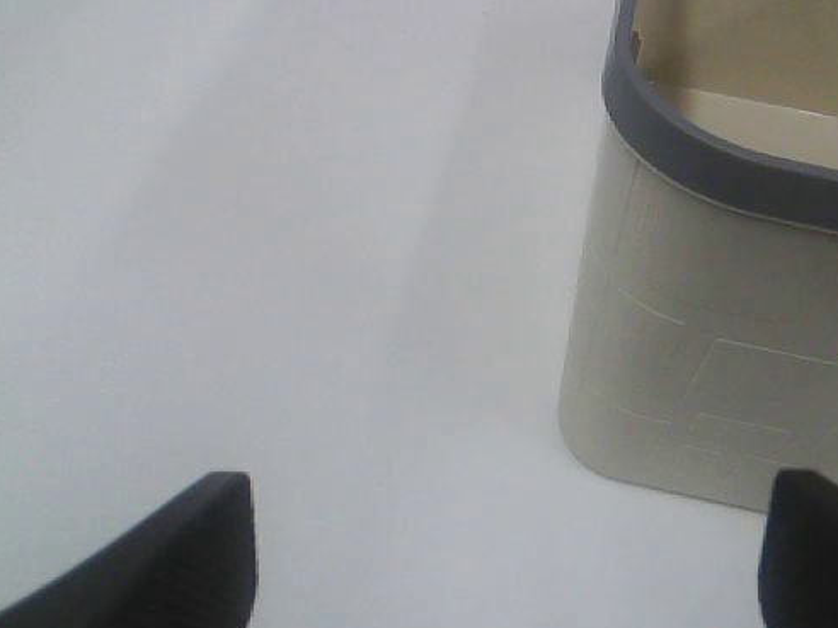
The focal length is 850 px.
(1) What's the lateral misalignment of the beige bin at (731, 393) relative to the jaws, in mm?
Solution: 87 mm right, roughly.
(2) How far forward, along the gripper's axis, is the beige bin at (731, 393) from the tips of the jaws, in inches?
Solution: The beige bin at (731, 393) is 7.2 in ahead.
